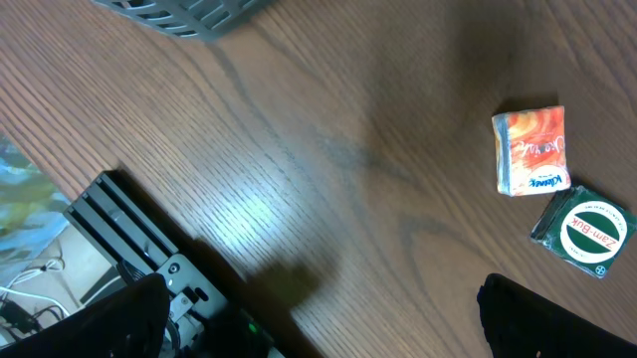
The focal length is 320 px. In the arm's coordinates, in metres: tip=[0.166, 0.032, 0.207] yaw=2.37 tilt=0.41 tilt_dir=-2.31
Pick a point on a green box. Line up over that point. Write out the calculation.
Green box: pixel (586, 231)
Where the gripper would land: (322, 203)
Offset right in the picture ≈ 0.234 m
Offset up in the picture ≈ -0.019 m
Picture right, in the arm's axes = (cos(yaw), sin(yaw)) = (cos(2.37), sin(2.37)) = (-0.717, 0.697)
Picture up, in the arm's axes = (-sin(yaw), cos(yaw)) = (-0.697, -0.717)
Move = offset right · picture right + offset up · picture up = 0.234 · (-0.717, 0.697) + (-0.019) · (-0.697, -0.717) = (-0.155, 0.177) m
New position = tip + move = (0.166, 0.032) + (-0.155, 0.177) = (0.011, 0.209) m
Distance to move = √((-0.155)² + 0.177²) = 0.235 m
Lined up already (within 0.02 m)? 0.235 ≥ 0.02, so no
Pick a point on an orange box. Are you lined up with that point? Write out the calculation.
Orange box: pixel (530, 149)
Where the gripper would land: (322, 203)
Offset right in the picture ≈ 0.177 m
Offset up in the picture ≈ 0.052 m
Picture right, in the arm's axes = (cos(yaw), sin(yaw)) = (cos(2.37), sin(2.37)) = (-0.717, 0.697)
Picture up, in the arm's axes = (-sin(yaw), cos(yaw)) = (-0.697, -0.717)
Move = offset right · picture right + offset up · picture up = 0.177 · (-0.717, 0.697) + 0.052 · (-0.697, -0.717) = (-0.163, 0.086) m
New position = tip + move = (0.166, 0.032) + (-0.163, 0.086) = (0.003, 0.118) m
Distance to move = √((-0.163)² + 0.086²) = 0.184 m
Lined up (within 0.02 m)? 0.184 ≥ 0.02, so no
